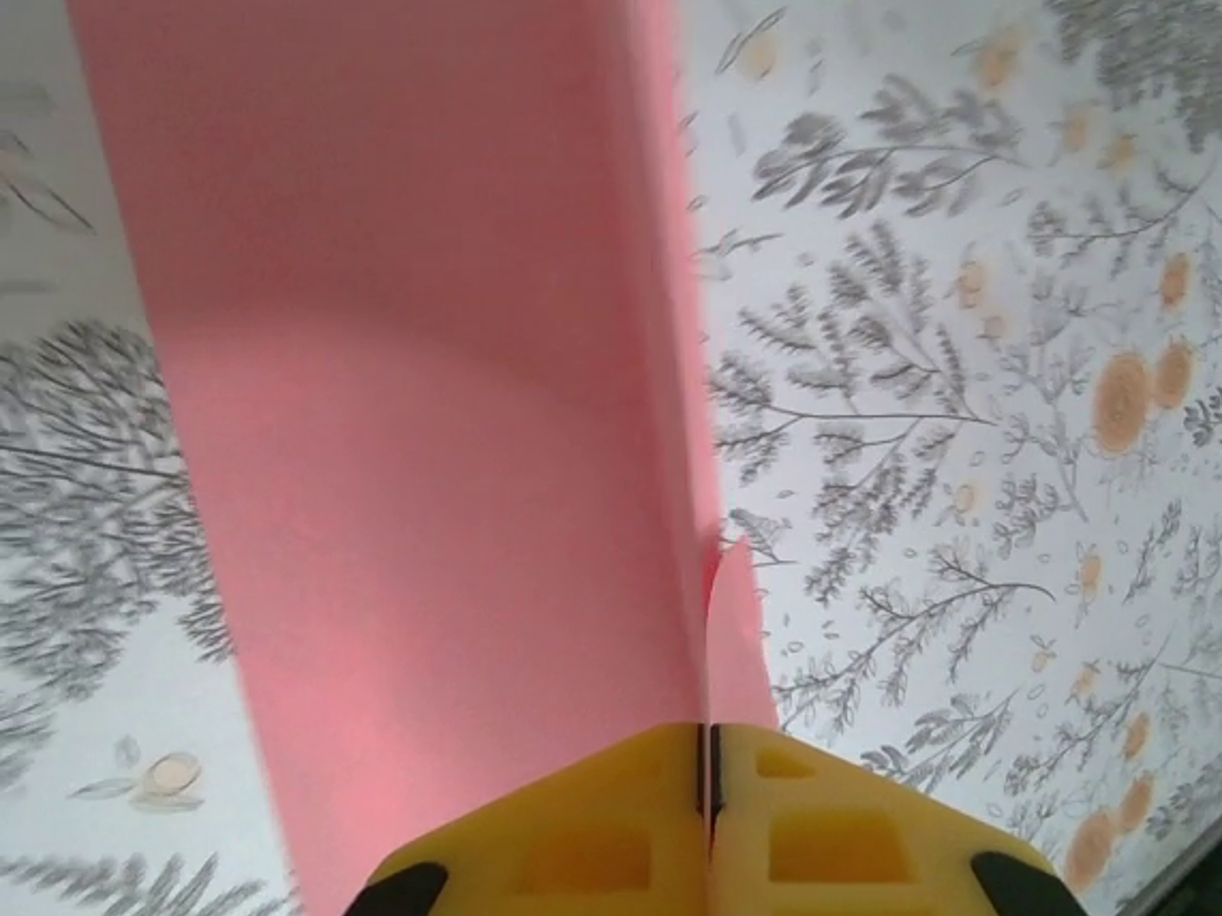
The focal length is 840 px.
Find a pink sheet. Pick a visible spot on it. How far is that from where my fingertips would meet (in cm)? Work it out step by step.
Where the fingertips would meet: at (708, 764), depth ≈ 9.4 cm
Pink sheet: at (396, 163), depth ≈ 14.6 cm
Forward = object depth - fingertip depth = 14.6 - 9.4 = 5.2 cm
Right of the fingertips ≈ -5.4 cm
Down from the fingertips ≈ -8.6 cm
Total distance = sqrt(forward^2 + right^2 + down^2) = sqrt(5.2^2 + (-5.4)^2 + (-8.6)^2) = 11.4 cm
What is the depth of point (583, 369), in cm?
17.5
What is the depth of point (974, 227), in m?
0.248
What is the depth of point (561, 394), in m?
0.173
